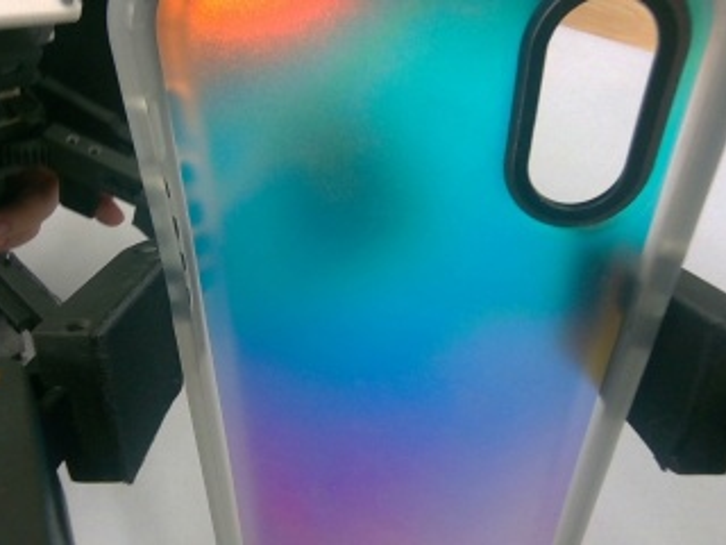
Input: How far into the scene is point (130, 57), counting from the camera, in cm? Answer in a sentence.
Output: In camera coordinates, point (130, 57) has a depth of 6.1 cm.
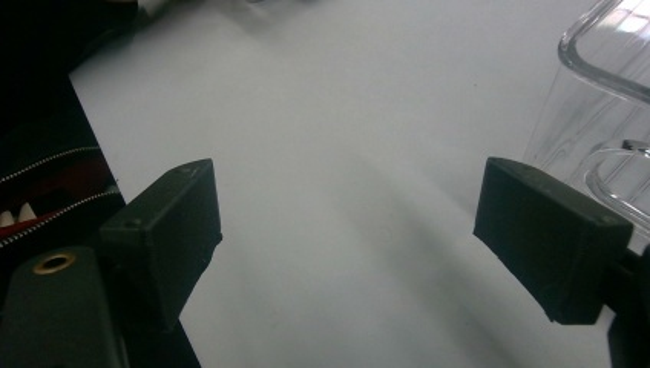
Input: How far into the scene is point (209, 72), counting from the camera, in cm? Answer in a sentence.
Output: In camera coordinates, point (209, 72) has a depth of 23.9 cm.
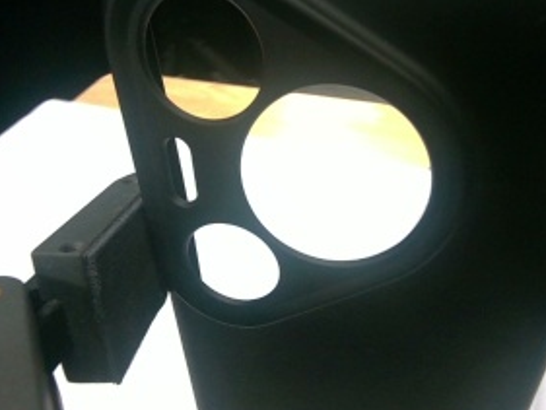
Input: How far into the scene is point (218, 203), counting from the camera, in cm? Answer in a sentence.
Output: In camera coordinates, point (218, 203) has a depth of 8.1 cm.
